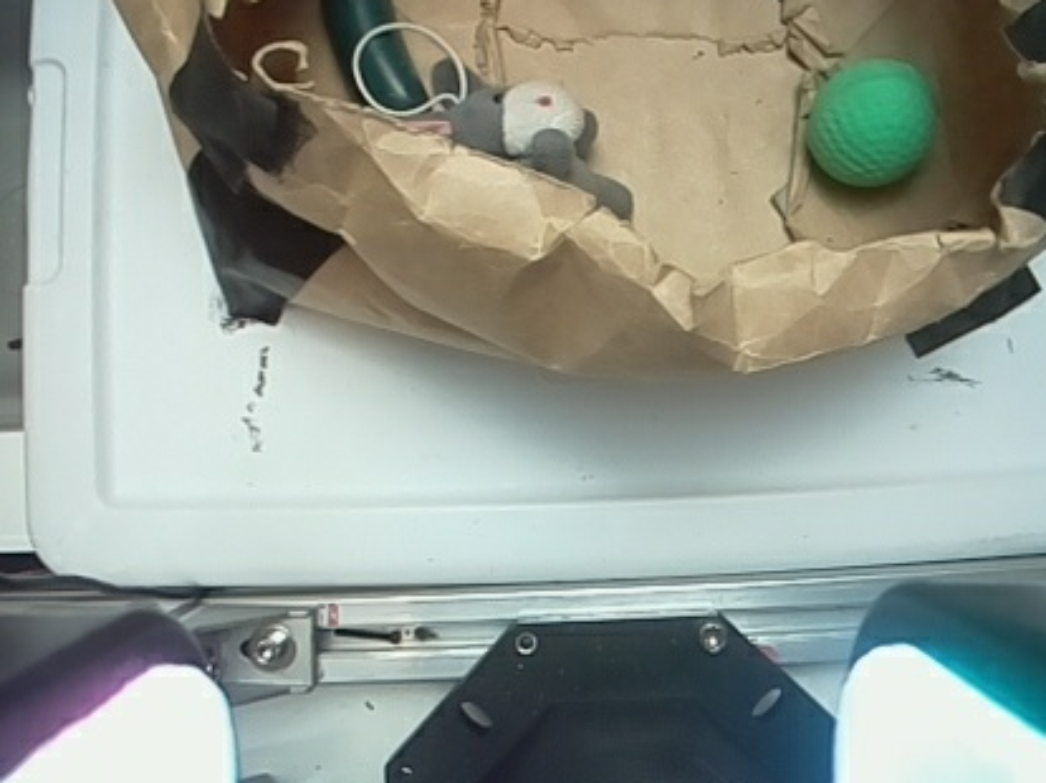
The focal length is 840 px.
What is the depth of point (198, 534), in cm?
29.2
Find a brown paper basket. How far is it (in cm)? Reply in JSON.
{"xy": [799, 301], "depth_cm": 19.0}
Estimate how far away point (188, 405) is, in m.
0.295
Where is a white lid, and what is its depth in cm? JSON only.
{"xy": [572, 471], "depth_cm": 29.2}
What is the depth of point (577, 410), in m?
0.293
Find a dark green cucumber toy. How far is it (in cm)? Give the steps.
Position in the image: (367, 23)
Edge pixels: (329, 40), (396, 17)
Size in pixels = √((396 − 329)² + (40 − 17)²) = 71 px
Real size ≈ 2.4 cm
Depth = focal length × real size / size in pixels = 840 × 2.4 / 71 = 28.4 cm
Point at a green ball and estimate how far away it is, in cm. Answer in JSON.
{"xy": [870, 119], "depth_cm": 27.0}
